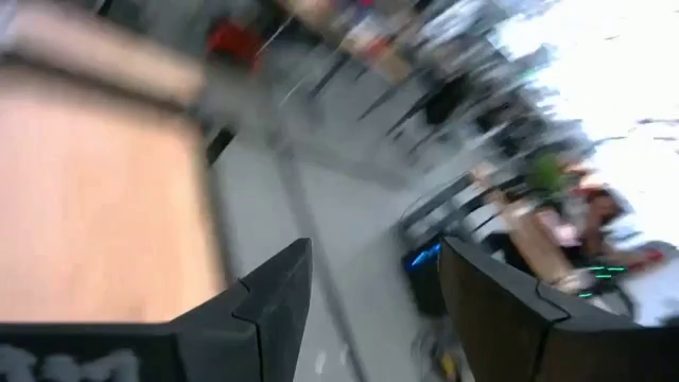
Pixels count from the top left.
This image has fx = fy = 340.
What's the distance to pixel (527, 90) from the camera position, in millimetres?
Looks like 3474 millimetres.
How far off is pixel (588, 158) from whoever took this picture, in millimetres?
The camera is 2972 millimetres from pixel (588, 158).
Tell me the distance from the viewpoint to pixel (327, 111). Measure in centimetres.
333.4 centimetres, roughly.
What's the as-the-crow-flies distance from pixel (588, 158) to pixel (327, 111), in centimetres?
roughly 238.6 centimetres
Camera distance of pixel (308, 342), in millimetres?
Pixel (308, 342) sits about 1608 millimetres away.
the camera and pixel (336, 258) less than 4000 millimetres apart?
yes
